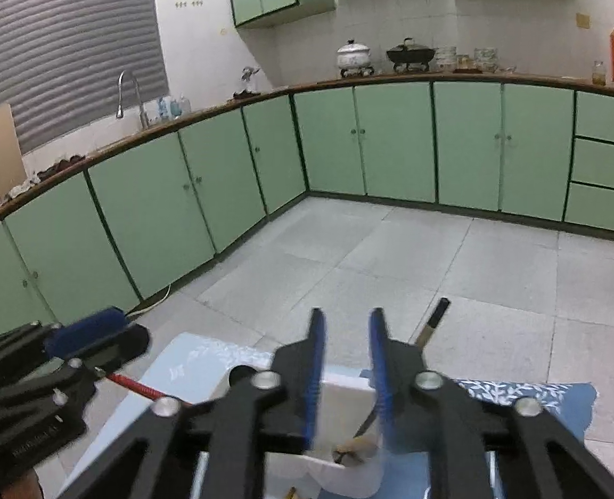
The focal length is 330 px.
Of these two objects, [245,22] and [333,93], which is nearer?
[333,93]

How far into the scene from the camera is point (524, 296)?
106.4cm

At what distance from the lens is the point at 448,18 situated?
1.541 m

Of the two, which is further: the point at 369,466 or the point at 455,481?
the point at 369,466

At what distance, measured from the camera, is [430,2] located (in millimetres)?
1546

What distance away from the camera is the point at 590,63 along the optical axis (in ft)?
3.647

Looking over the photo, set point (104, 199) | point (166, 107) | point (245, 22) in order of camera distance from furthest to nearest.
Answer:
point (245, 22), point (166, 107), point (104, 199)

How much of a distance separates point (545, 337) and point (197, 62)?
2.514 meters

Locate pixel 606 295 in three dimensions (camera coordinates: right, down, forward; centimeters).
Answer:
(120.4, 20.7, 90.2)

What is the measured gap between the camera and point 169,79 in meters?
1.815

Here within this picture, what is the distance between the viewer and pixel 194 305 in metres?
1.479

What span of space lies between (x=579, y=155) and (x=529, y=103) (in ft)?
1.150

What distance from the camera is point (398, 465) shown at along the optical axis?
0.277 meters

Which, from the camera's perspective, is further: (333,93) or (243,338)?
(333,93)

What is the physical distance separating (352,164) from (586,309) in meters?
1.547

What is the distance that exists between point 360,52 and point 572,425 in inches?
82.65

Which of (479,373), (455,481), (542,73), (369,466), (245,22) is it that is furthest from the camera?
(245,22)

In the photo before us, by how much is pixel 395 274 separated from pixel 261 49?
7.007 ft

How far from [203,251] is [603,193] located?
6.839 ft

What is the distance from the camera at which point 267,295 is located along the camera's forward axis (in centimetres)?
143.8

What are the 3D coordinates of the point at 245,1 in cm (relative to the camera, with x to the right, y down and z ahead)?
(-51.6, -179.9, 186.8)

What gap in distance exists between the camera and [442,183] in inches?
65.91

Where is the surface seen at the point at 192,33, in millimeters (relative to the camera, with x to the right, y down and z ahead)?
(-855, -1486, 1823)
